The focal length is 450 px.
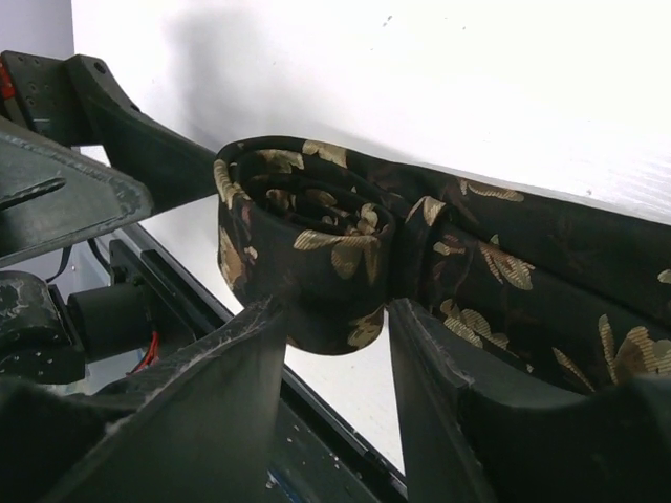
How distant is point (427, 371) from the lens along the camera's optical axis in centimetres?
8.6

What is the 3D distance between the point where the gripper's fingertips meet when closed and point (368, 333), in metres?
0.03

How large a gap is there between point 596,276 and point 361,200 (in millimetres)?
94

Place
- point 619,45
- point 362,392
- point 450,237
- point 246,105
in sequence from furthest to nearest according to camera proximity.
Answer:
point 246,105 > point 362,392 > point 450,237 > point 619,45

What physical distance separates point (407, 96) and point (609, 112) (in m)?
0.07

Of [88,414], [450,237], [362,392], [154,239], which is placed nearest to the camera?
[88,414]

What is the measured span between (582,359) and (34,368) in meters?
0.36

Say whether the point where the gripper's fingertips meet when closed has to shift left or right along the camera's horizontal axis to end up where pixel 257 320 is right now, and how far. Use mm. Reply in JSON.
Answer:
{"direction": "left", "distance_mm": 20}

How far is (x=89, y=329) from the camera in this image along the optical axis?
1.219 ft

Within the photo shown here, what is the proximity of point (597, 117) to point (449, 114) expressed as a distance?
51 mm

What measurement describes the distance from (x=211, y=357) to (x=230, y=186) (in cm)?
9.5

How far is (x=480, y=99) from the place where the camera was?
155 millimetres

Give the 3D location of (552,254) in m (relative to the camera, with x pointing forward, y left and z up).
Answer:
(0.138, -0.067, -0.001)

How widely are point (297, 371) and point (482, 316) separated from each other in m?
0.15

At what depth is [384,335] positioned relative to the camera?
0.21 m

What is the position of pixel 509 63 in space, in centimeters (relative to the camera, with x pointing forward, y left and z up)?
(14.6, -5.7, 6.2)

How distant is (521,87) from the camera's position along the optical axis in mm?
144

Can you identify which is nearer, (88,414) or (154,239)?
(88,414)

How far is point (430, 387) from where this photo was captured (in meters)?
0.08

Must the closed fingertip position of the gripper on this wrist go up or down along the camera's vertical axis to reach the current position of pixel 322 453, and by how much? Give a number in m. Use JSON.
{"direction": "down", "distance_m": 0.101}

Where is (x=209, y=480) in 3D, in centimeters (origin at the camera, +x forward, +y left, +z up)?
(6.7, 1.9, -3.4)

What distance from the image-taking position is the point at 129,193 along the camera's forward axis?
176mm

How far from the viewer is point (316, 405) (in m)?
0.27

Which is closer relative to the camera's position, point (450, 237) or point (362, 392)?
point (450, 237)

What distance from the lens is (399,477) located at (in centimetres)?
22.0

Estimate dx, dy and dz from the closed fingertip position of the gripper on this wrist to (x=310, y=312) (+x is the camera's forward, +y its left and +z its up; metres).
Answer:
(0.007, 0.009, -0.004)

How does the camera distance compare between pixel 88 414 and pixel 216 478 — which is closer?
pixel 88 414
